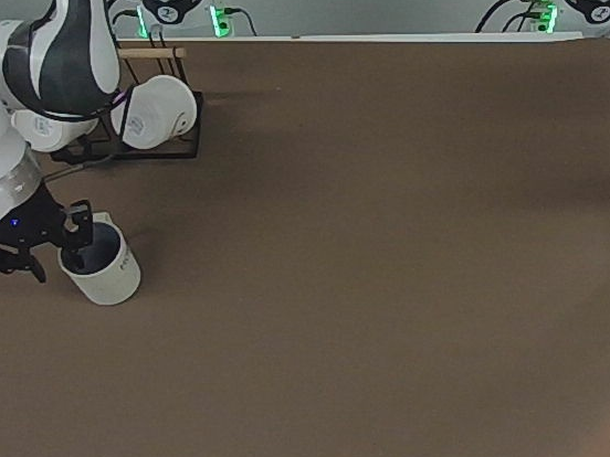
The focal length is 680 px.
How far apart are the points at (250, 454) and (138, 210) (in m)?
0.407
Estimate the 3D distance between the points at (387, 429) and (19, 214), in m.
0.499
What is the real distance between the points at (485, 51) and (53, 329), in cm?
83.3
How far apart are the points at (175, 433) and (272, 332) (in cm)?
17.0
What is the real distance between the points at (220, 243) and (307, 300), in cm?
16.1
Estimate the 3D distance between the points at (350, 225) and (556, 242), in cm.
30.7
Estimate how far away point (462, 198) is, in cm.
104.9
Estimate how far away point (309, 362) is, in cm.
89.6
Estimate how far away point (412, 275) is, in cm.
97.1
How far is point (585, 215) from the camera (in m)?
1.038
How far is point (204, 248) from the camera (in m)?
0.990
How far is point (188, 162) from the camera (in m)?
1.081
